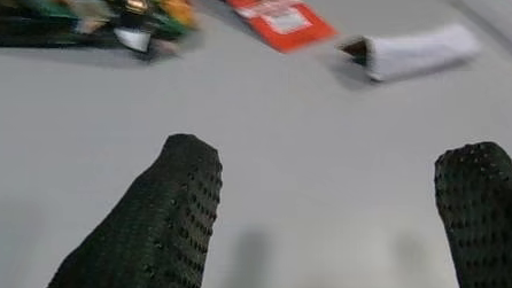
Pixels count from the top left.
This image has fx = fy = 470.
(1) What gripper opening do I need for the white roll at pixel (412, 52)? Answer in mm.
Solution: 24 mm
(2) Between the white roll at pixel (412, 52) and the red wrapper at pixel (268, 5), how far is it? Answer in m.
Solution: 0.105 m
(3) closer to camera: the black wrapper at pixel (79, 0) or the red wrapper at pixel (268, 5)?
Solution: the black wrapper
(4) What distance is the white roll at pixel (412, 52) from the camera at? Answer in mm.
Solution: 277 mm
